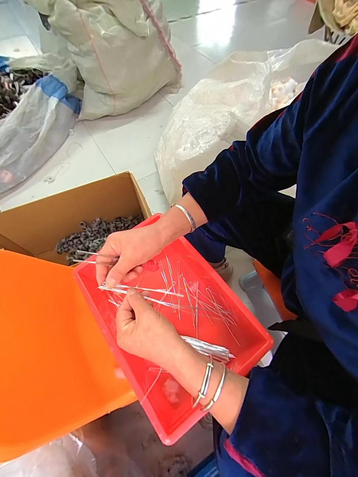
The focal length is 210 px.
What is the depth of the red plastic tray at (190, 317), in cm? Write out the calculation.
Opposite edges: (90, 257), (186, 432)
True size: about 43.0 cm
Apparent size = sqrt((186 - 90)^2 + (432 - 257)^2) = 200 px
Distance from the camera = focal length * true size / apparent size = 210 * 43.0 / 200 = 45.1 cm
